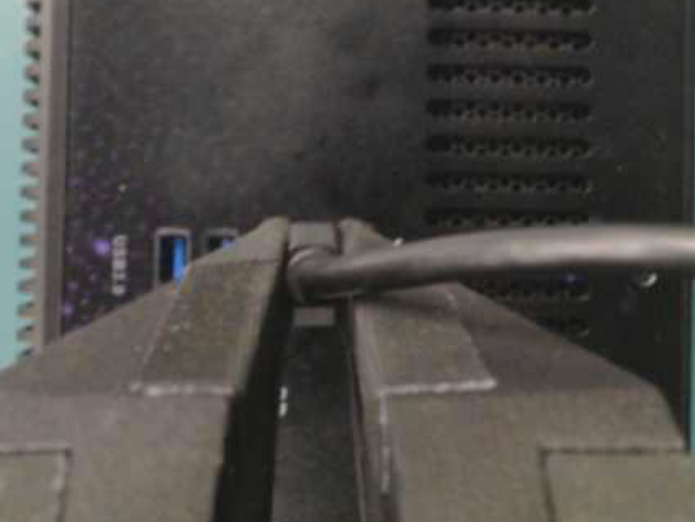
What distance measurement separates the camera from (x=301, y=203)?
0.182 m

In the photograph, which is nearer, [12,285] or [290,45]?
[290,45]

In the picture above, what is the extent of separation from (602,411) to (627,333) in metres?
0.105

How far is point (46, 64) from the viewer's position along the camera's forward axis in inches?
7.00

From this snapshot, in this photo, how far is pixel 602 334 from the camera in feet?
0.616

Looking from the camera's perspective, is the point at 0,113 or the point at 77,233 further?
the point at 0,113

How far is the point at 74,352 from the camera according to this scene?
99 millimetres

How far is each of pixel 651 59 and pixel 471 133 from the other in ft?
0.113

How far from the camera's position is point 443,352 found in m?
0.102

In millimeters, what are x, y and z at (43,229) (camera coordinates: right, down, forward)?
(-51, -5, 179)

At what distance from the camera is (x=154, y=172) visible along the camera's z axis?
7.08 inches

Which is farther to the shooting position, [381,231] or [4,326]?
[4,326]

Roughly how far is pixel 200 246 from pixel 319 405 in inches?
1.34

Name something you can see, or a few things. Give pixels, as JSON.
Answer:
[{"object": "USB", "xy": [314, 257]}]

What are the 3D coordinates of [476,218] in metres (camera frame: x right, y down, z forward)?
(0.023, -0.007, 0.187)

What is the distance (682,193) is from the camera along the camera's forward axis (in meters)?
0.189

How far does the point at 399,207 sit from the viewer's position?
18.4cm

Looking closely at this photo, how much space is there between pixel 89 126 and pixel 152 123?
1.1 centimetres
